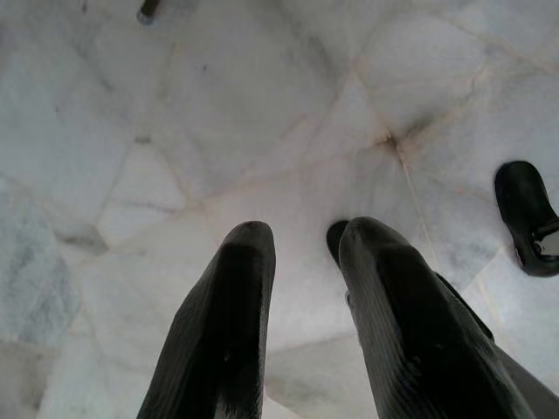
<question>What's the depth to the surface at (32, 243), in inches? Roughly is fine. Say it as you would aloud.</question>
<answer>Thirty inches.</answer>
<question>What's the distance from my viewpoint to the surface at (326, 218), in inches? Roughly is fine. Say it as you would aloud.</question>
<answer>Twenty-six inches.</answer>
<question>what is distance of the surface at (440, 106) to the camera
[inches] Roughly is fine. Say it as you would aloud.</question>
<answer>Twenty-four inches.</answer>
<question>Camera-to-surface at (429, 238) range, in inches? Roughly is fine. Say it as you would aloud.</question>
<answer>Twenty-five inches.</answer>
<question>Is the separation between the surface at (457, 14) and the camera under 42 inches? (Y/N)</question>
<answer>Y.</answer>
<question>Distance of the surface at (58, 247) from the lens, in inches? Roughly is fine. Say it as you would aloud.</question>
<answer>Thirty inches.</answer>
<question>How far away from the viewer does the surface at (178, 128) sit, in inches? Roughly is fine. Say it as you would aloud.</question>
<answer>Twenty-seven inches.</answer>
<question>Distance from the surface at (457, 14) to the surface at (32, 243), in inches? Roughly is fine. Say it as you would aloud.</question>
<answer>Thirty-eight inches.</answer>
